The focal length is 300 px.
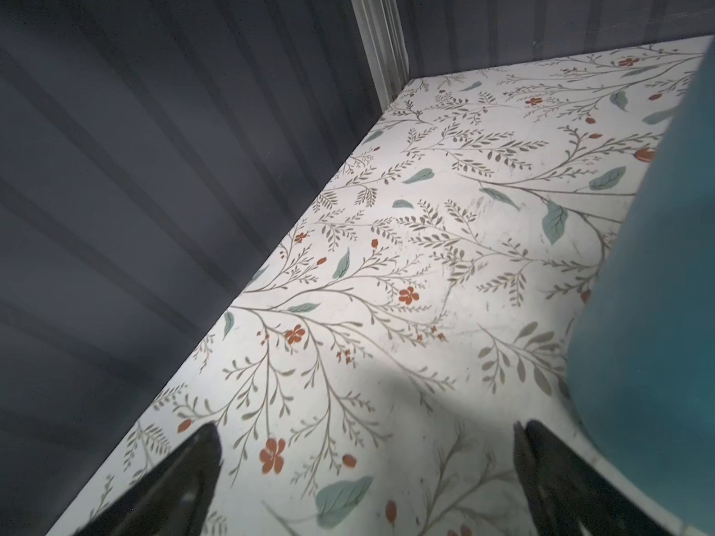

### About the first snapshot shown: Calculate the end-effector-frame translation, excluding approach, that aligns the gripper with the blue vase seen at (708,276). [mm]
right: 70, up: 58

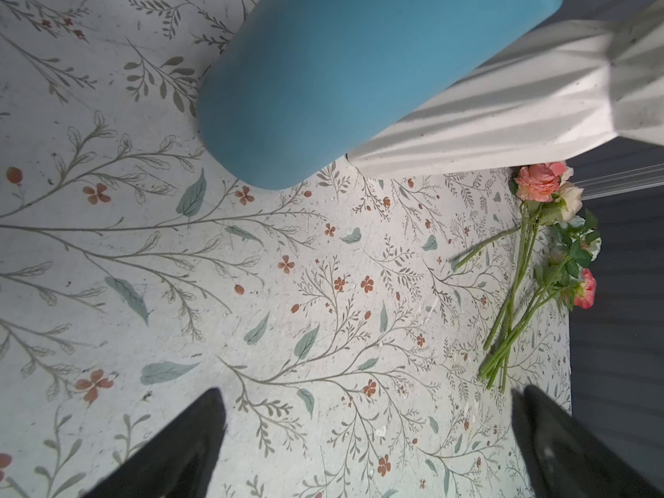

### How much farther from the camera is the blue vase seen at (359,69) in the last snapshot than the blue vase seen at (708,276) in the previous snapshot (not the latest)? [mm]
63

